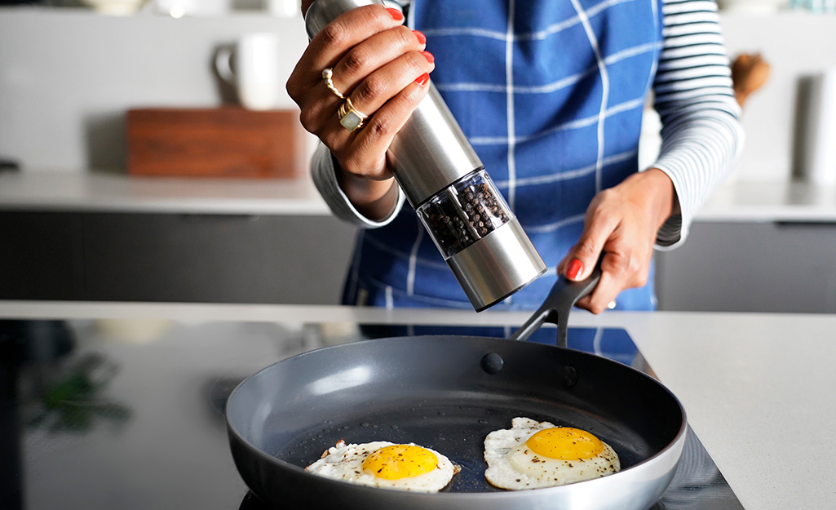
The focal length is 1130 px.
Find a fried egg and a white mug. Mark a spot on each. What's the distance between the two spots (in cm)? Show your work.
Fried egg: at (386, 466), depth: about 64.6 cm
White mug: at (254, 70), depth: about 164.6 cm
Gap in the image plane: about 44.8 cm
Depth gap = 164.6 - 64.6 = 100.0 cm
Distance = sqrt(gap in the image plane^2 + depth gap^2) = sqrt(44.8^2 + 100.0^2) = 109.6 cm
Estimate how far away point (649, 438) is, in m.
0.673
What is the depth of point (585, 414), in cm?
71.1
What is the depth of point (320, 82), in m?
0.683
